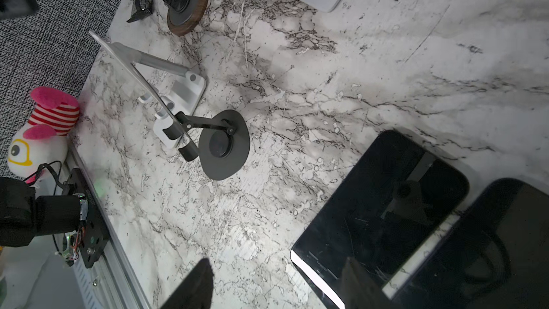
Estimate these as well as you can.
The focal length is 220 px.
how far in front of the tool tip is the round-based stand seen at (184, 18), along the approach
roughly 34.5 centimetres

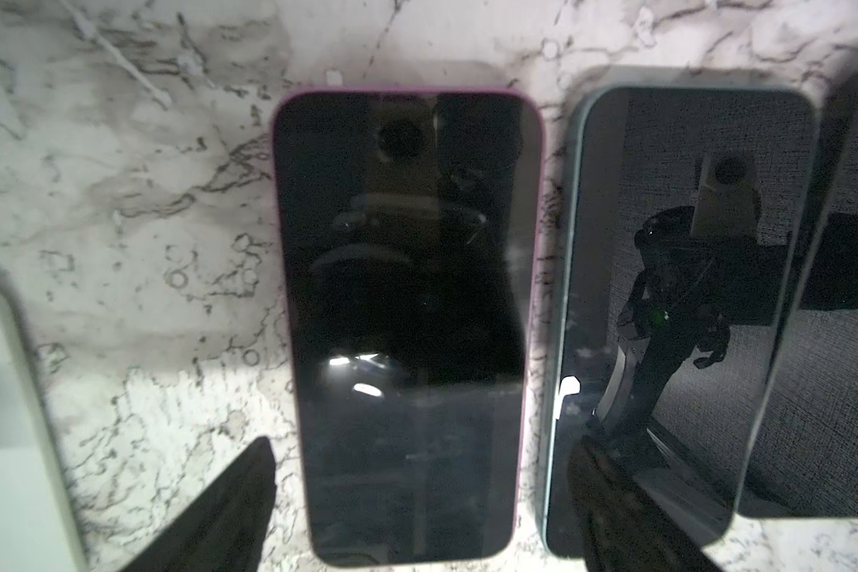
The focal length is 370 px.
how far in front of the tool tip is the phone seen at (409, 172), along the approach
roughly 3.5 centimetres

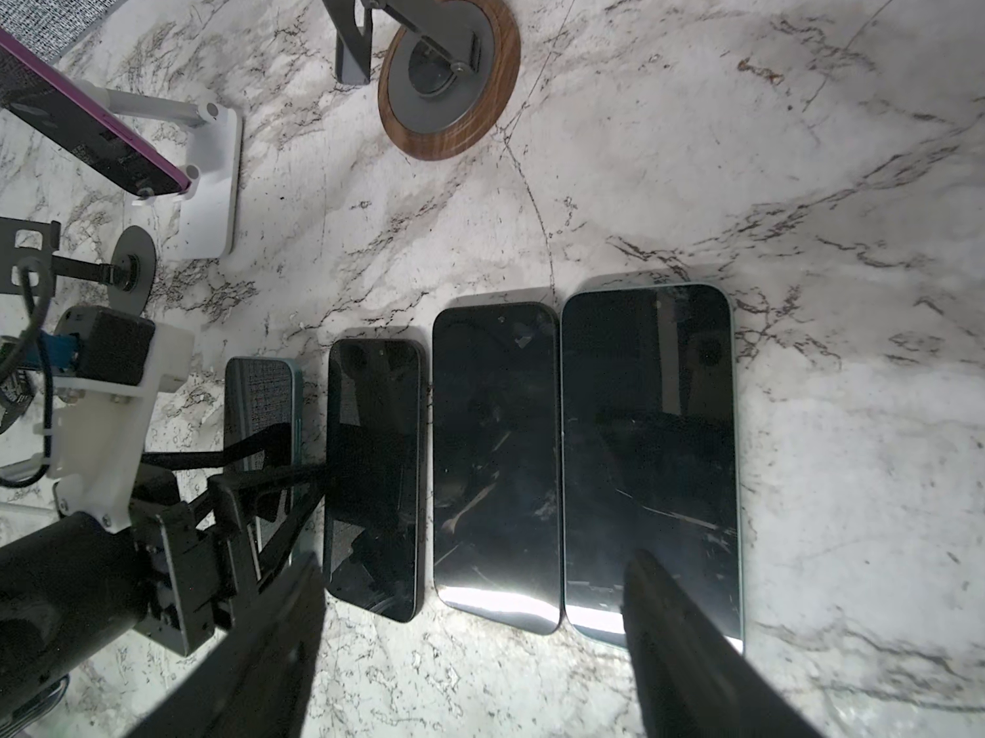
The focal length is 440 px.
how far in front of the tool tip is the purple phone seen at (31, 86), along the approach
roughly 22.1 centimetres

